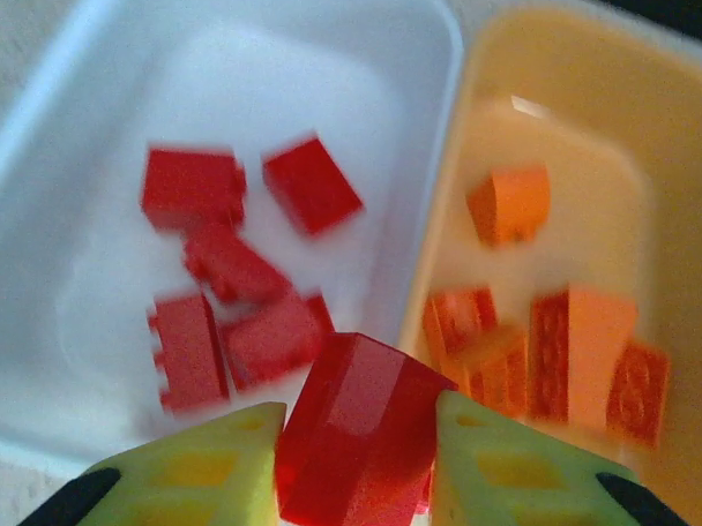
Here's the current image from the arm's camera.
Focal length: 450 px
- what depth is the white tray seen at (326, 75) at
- 257 millimetres.
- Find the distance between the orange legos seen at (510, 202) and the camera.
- 226 millimetres.
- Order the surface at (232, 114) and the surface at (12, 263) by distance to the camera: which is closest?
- The surface at (12, 263).
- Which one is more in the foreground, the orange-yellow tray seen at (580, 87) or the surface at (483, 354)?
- The surface at (483, 354).
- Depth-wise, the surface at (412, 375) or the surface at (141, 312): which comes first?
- The surface at (412, 375).
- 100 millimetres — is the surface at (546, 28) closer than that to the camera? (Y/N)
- N.
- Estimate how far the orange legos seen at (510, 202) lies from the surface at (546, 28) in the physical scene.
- 88 millimetres.
